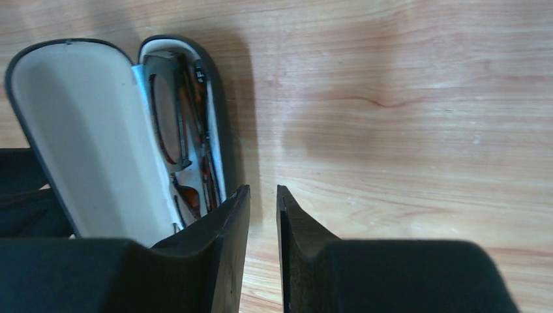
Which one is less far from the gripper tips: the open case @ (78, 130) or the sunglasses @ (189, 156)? The sunglasses
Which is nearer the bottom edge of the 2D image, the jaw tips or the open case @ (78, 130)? The jaw tips
